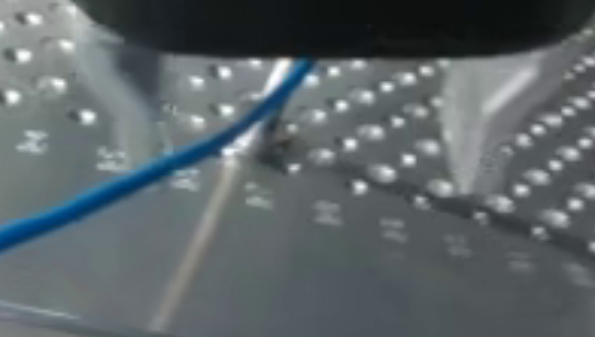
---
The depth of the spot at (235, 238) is 228 mm.
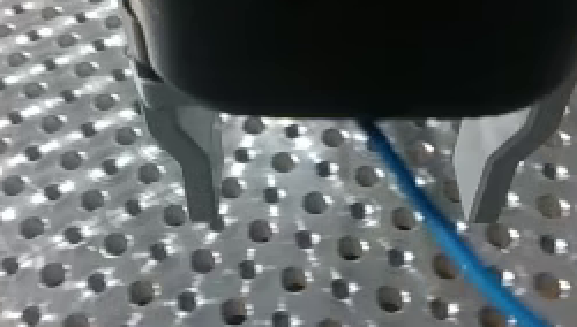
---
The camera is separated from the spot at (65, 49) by 278 mm.
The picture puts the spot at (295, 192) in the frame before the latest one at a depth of 252 mm.
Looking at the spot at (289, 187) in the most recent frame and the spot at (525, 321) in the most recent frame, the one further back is the spot at (289, 187) in the most recent frame.
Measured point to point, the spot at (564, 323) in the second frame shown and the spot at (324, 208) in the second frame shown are 78 mm apart.
